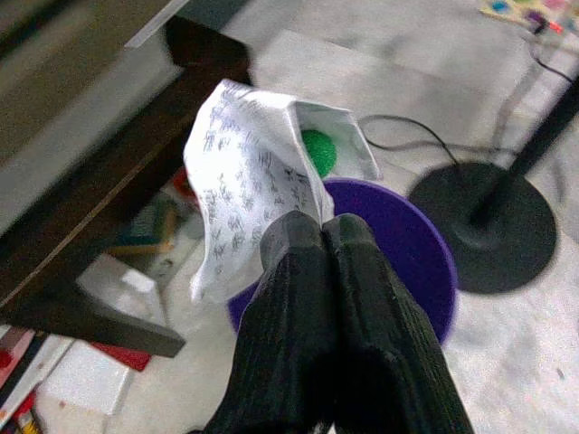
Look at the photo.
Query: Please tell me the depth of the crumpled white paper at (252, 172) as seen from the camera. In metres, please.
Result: 0.131 metres or so.
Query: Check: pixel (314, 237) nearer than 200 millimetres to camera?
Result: Yes
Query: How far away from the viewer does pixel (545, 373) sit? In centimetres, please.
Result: The depth is 64.1 centimetres.
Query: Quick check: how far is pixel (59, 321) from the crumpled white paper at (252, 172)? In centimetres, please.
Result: Roughly 39.6 centimetres.
